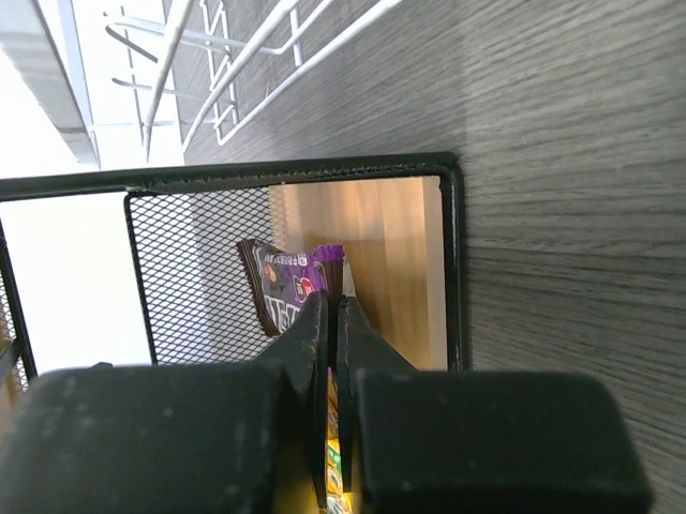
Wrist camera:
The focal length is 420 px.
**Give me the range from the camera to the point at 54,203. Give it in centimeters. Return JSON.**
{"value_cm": 63.7}

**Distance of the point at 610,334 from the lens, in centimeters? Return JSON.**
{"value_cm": 9.9}

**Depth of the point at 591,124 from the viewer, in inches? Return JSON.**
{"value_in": 3.8}

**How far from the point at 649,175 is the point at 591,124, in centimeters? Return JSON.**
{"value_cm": 1.8}

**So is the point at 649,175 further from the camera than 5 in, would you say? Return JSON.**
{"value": false}

